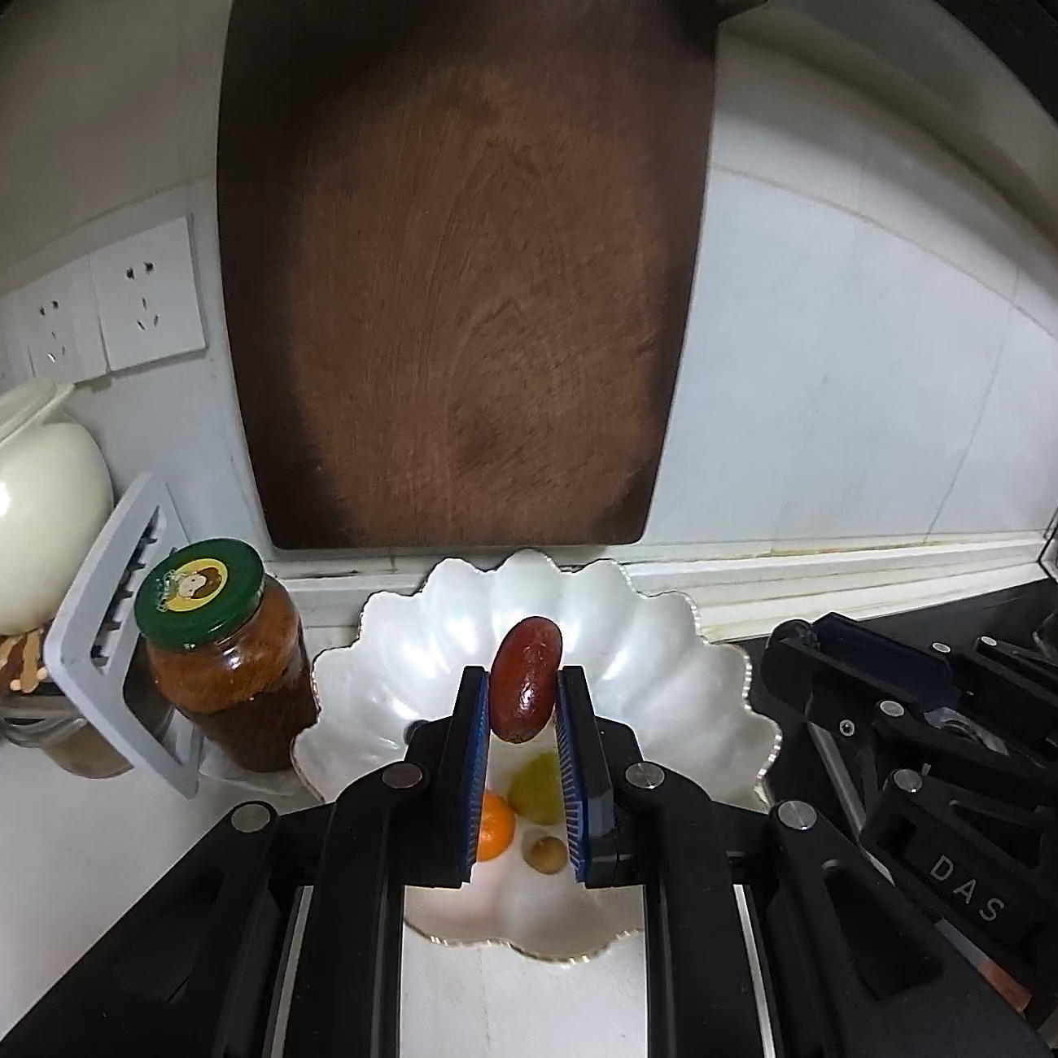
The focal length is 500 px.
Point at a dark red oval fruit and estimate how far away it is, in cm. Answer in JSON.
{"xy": [520, 696], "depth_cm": 11.3}
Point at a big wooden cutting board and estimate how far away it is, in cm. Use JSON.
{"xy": [461, 196], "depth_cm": 20.6}
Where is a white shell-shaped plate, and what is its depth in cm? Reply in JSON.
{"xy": [656, 677], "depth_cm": 35.0}
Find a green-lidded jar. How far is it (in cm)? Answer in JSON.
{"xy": [217, 622], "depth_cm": 21.5}
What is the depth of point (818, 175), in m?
0.22
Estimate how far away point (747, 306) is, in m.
0.28
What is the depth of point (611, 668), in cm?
36.6
